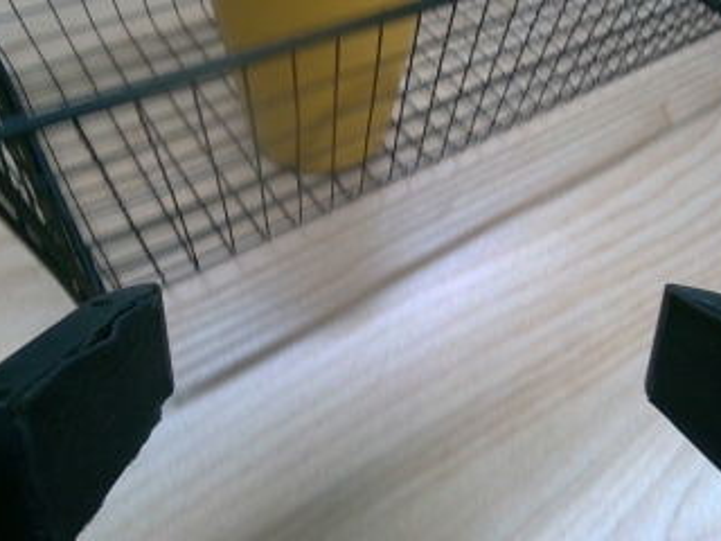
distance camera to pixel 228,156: 7.8 inches
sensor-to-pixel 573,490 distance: 5.7 inches
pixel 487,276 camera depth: 7.1 inches
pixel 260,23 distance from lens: 5.4 inches
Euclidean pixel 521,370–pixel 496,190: 3.0 inches
